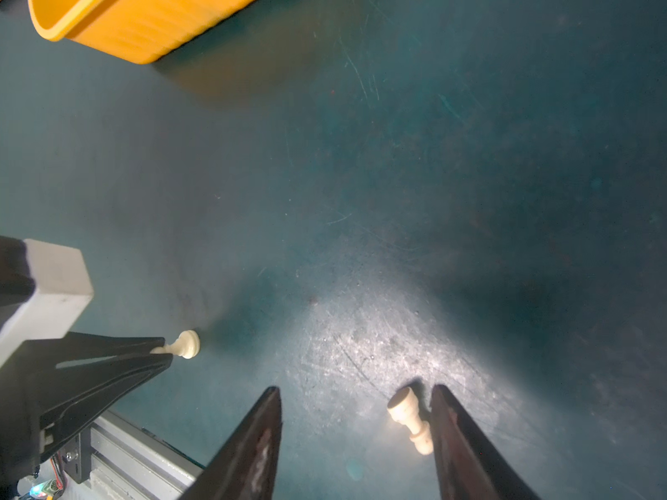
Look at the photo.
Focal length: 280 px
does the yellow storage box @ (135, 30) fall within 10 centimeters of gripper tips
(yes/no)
no

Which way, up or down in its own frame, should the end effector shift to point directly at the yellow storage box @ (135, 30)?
up

